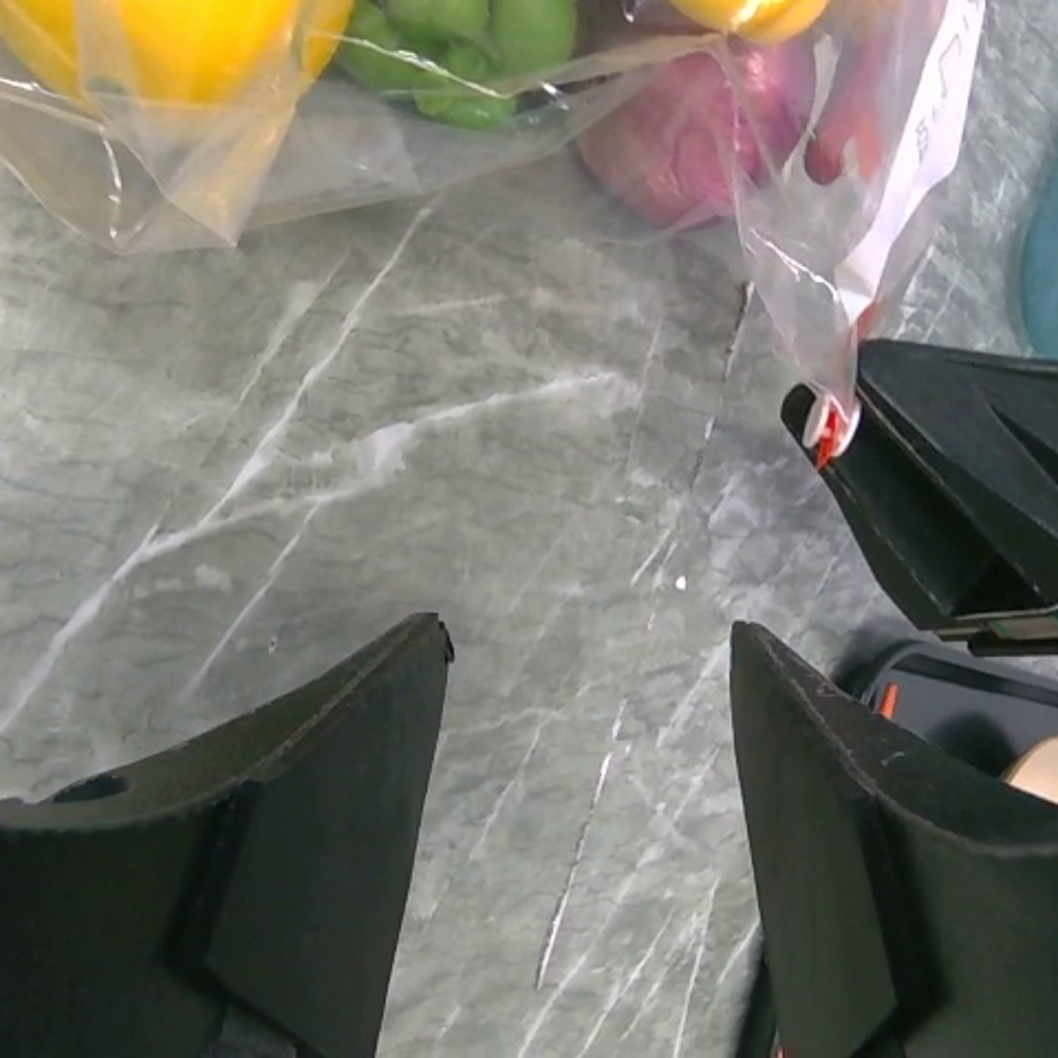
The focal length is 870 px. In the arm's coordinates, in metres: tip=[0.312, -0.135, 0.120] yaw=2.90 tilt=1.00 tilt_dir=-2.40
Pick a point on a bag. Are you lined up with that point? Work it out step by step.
Bag: at (362, 153)
Going straight down, the gripper lands at: (337, 565)
Gap right in the image ≈ 0.008 m
Gap up in the image ≈ 0.107 m
Image right, in the arm's axes = (cos(yaw), sin(yaw)) = (cos(2.90), sin(2.90)) = (-0.971, 0.239)
Image up, in the arm's axes = (-sin(yaw), cos(yaw)) = (-0.239, -0.971)
Move = gap right · image right + gap up · image up = 0.008 · (-0.971, 0.239) + 0.107 · (-0.239, -0.971) = (-0.033, -0.102) m
Goal = tip + move = (0.312, -0.135) + (-0.033, -0.102) = (0.279, -0.237) m
Length of the move = √((-0.033)² + (-0.102)²) = 0.107 m
Lined up (within 0.02 m)? 0.107 ≥ 0.02, so no
